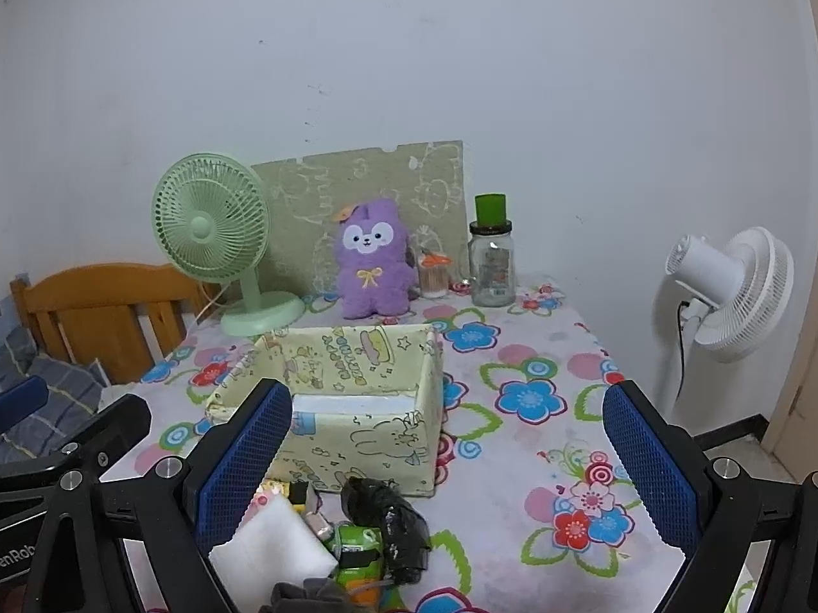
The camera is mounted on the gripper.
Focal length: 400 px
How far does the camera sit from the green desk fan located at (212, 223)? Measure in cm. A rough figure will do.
52 cm
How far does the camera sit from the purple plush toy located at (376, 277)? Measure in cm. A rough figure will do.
66 cm
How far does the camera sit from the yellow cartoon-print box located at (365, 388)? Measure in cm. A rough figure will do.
43 cm
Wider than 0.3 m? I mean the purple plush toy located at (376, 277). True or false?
False
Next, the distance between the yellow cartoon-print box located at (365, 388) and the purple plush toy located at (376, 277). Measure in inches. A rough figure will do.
10 in
